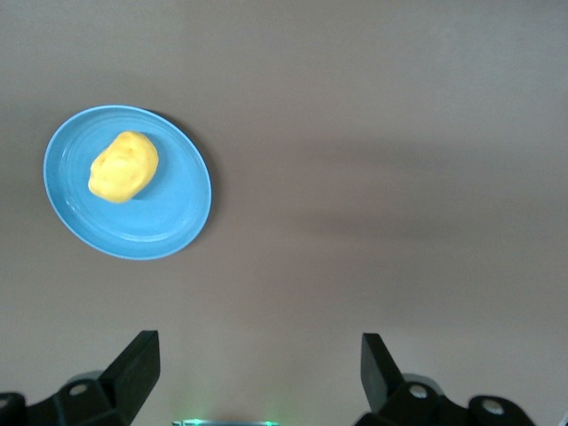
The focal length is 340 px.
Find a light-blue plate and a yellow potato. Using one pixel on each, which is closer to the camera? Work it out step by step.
Light-blue plate: pixel (151, 226), depth ~ 46.1 cm
Yellow potato: pixel (122, 169), depth ~ 38.6 cm
Compare the depths: 38.6 < 46.1
Answer: yellow potato
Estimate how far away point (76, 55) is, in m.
0.383
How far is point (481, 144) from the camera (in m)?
0.452
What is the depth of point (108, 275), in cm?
49.3
